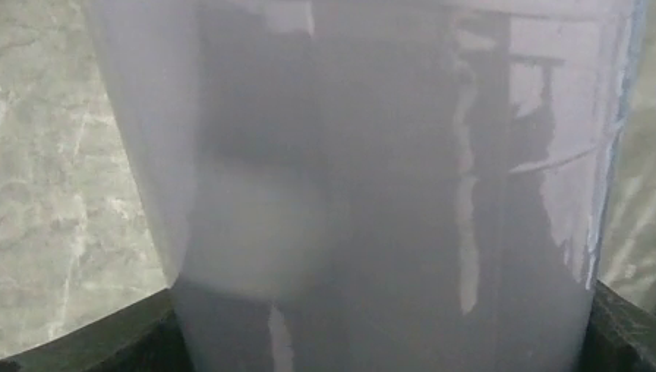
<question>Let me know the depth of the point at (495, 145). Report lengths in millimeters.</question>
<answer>69 millimeters</answer>
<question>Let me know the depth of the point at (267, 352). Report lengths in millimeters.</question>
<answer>86 millimeters</answer>
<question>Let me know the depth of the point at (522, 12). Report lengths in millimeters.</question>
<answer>63 millimeters</answer>
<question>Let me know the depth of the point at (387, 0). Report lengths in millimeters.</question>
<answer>61 millimeters</answer>
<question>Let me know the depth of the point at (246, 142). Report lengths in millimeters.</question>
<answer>71 millimeters</answer>
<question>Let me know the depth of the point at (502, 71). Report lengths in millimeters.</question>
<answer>65 millimeters</answer>
